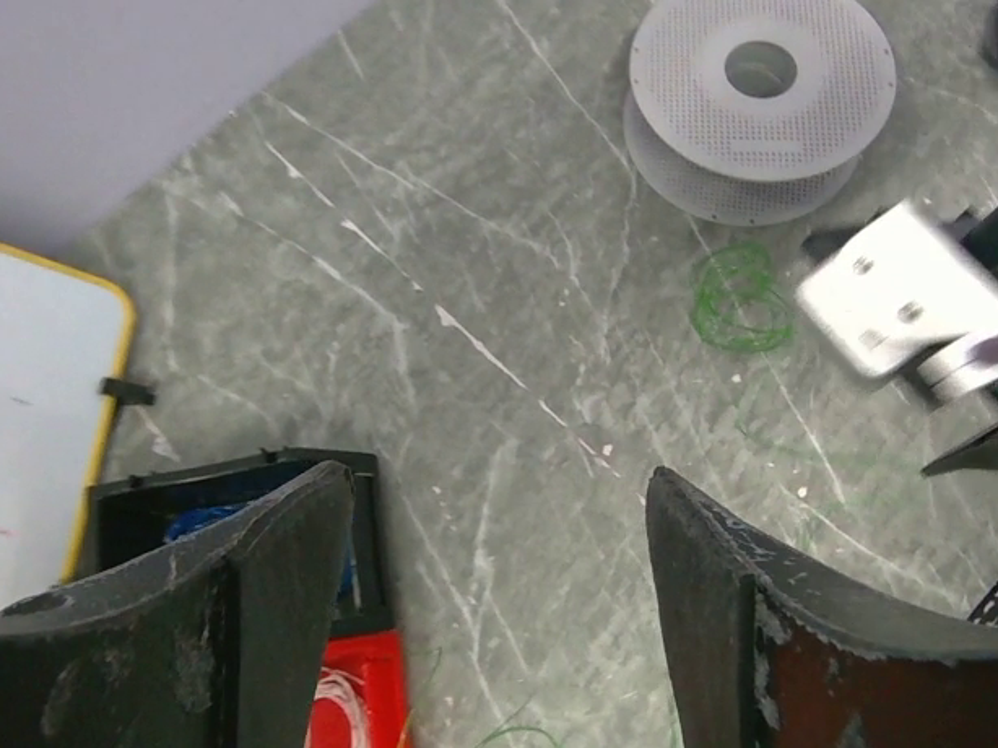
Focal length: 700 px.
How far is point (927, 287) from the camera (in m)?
0.210
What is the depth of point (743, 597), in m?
0.084
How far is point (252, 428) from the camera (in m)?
0.538
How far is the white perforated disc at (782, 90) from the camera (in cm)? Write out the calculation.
Physical size ≈ 19.5 cm
Opposite edges: (633, 90), (894, 90)
Size in pixels = 894 - 633 = 261 px
Distance = focal length × physical size / size in pixels = 700 × 19.5 / 261 = 52.3 cm
